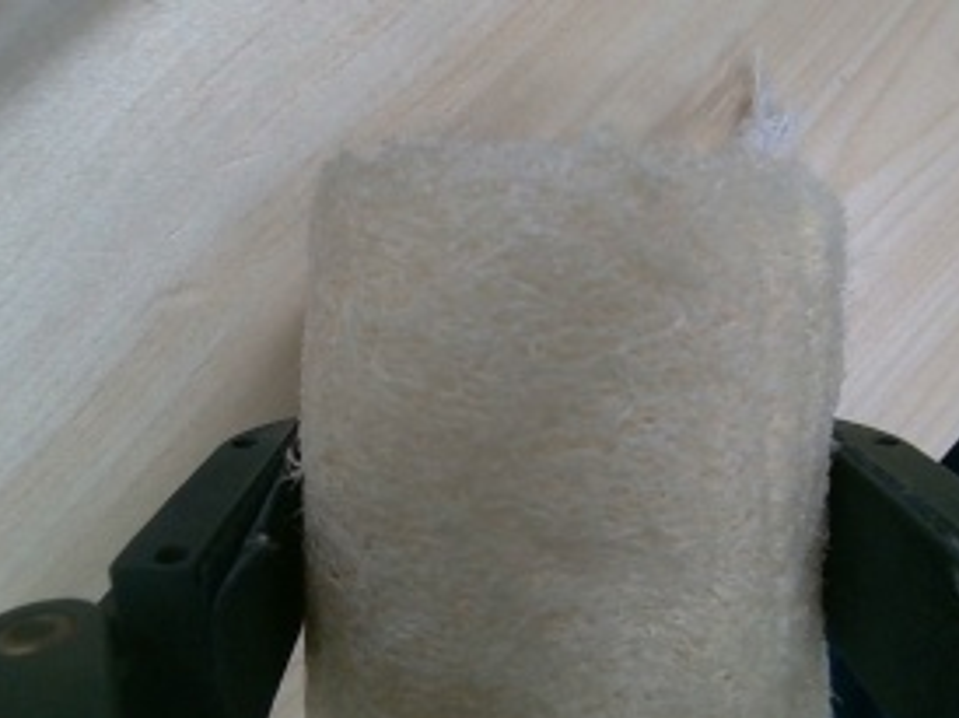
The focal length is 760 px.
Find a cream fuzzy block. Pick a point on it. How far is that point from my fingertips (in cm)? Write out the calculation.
Where the fingertips would meet: at (548, 471), depth: about 11.4 cm
Cream fuzzy block: at (572, 341), depth: about 7.1 cm
Forward = object depth - fingertip depth = 7.1 - 11.4 = -4.3 cm
Right of the fingertips: about -0.1 cm
Down from the fingertips: about -1.5 cm
Straight-line distance = sqrt(forward^2 + right^2 + down^2) = sqrt((-4.3)^2 + (-0.1)^2 + (-1.5)^2) = 4.6 cm
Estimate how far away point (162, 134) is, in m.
0.116
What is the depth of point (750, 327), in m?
0.073
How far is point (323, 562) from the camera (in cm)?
8.1
